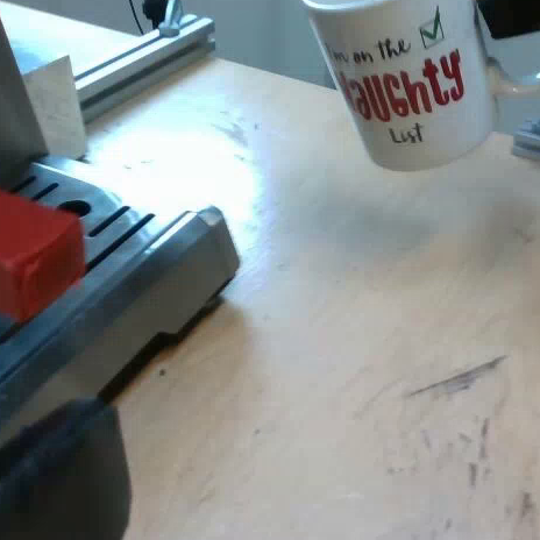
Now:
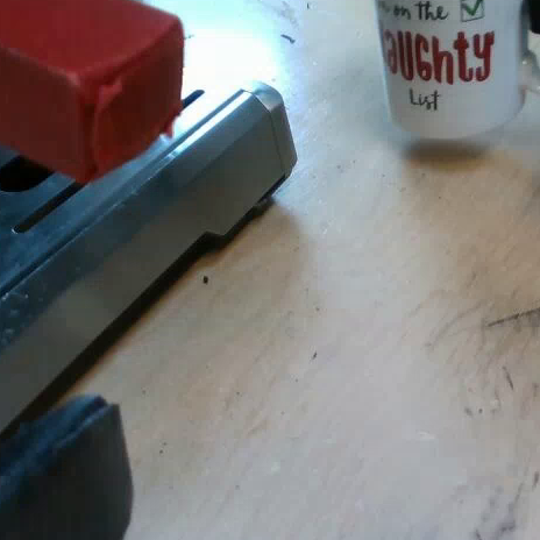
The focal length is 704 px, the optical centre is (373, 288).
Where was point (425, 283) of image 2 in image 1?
[355, 362]
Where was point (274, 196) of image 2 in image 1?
[222, 295]
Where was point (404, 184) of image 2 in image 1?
[339, 276]
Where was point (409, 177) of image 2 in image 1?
[342, 271]
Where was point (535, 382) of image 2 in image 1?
[450, 441]
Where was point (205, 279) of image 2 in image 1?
[162, 372]
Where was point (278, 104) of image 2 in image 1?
[220, 220]
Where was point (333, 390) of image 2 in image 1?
[272, 461]
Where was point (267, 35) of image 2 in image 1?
[219, 155]
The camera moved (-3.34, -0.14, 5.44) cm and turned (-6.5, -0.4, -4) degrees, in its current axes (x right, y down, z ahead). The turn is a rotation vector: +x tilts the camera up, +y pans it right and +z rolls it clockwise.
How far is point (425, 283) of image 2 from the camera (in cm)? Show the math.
In image 1: (355, 362)
Lens distortion: small
Corrected for the turn = (355, 362) rotated by (6.5, 0.4, 4) degrees = (358, 281)
Shift in x = 358 - 425 = -67 px
Pixels from centre = 358 - 373 = -15 px
Depth = (focal length · move right - pixels from centre · move ahead) / shift = (704 · (-3.34) - (-15) · 5.44) / (-67) = (-2351.36 - (-81.6)) / (-67) = -2269.76 / (-67) = 33.9 cm
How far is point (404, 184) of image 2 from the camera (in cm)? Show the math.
In image 1: (339, 276)
Lens distortion: small
Corrected for the turn = (339, 276) rotated by (6.5, 0.4, 4) degrees = (347, 193)
Shift in x = 347 - 404 = -57 px
Pixels from centre = 347 - 373 = -26 px
Depth = (focal length · move right - pixels from centre · move ahead) / shift = (704 · (-3.34) - (-26) · 5.44) / (-57) = (-2351.36 - (-141.44)) / (-57) = -2209.92 / (-57) = 38.8 cm
